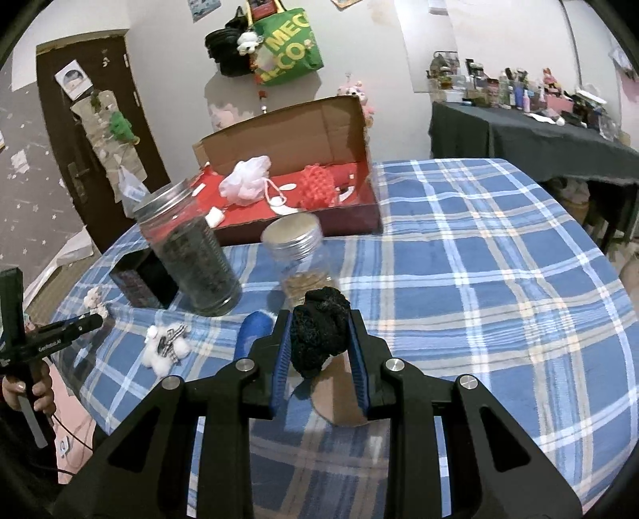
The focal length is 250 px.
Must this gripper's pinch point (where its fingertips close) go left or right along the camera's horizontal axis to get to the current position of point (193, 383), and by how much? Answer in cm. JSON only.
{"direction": "left", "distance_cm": 4.4}

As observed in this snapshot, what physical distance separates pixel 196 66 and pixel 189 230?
157.3 centimetres

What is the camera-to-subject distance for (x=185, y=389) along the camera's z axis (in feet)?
0.214

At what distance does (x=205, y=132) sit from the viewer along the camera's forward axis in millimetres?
1349

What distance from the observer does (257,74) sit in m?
0.947

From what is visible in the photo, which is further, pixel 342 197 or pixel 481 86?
pixel 481 86

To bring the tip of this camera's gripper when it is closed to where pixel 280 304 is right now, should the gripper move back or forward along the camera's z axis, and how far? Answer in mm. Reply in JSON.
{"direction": "forward", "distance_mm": 89}

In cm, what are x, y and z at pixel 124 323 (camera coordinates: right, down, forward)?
(-25.6, 9.2, 24.3)

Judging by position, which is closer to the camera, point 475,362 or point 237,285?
point 475,362

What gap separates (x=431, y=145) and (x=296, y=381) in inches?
56.10

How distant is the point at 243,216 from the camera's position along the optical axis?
38.1 centimetres

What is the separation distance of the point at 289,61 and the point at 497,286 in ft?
3.933

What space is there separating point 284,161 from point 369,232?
1.003 ft

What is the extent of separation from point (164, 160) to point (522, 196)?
2.024 m

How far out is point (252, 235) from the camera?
285mm

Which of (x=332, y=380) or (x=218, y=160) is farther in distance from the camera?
(x=218, y=160)

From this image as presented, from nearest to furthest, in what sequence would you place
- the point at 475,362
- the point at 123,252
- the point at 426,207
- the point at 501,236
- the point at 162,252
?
the point at 475,362 → the point at 162,252 → the point at 501,236 → the point at 426,207 → the point at 123,252

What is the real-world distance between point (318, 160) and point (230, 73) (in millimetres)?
1039

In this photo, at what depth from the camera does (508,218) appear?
0.227 meters

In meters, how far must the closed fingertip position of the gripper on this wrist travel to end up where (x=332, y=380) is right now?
0.044

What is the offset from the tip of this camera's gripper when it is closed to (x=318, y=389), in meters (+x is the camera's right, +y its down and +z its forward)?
(0.000, 0.047, 0.009)

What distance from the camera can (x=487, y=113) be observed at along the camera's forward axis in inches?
25.23

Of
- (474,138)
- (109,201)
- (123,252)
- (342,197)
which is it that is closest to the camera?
(342,197)

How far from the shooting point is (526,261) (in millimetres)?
172

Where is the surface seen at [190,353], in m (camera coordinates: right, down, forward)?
(-0.116, 0.091, 0.191)

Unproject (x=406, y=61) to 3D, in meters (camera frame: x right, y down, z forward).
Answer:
(0.462, -0.998, 0.921)

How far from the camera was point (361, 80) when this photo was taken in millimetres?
1042
